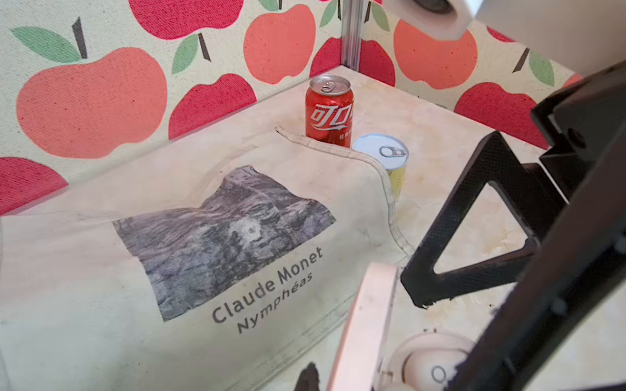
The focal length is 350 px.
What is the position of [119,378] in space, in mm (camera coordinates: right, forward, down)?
(-127, 246, 113)

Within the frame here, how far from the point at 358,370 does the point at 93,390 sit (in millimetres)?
231

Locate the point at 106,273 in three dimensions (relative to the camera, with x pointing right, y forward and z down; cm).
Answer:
(-15.0, 27.0, 5.3)

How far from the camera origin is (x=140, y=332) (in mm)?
256

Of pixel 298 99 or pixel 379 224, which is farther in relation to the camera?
pixel 298 99

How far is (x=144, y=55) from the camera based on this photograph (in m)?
0.52

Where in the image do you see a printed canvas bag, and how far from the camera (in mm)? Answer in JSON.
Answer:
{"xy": [107, 289], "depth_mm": 260}

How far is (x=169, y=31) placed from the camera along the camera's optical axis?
1.756 ft

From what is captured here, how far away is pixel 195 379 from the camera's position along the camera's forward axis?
27.2 centimetres

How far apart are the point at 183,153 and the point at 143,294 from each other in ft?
1.03

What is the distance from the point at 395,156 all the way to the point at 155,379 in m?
0.33

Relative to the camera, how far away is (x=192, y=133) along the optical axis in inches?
24.84

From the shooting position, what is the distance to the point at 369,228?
0.38 m

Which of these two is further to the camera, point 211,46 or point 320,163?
point 211,46

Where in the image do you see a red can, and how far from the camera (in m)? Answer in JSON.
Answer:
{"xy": [328, 109], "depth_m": 0.449}

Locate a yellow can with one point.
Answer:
[388,157]

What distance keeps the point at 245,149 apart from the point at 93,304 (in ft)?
0.89

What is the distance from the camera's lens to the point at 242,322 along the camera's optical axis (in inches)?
11.17

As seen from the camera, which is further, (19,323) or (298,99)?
(298,99)

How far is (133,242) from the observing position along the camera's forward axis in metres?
0.33
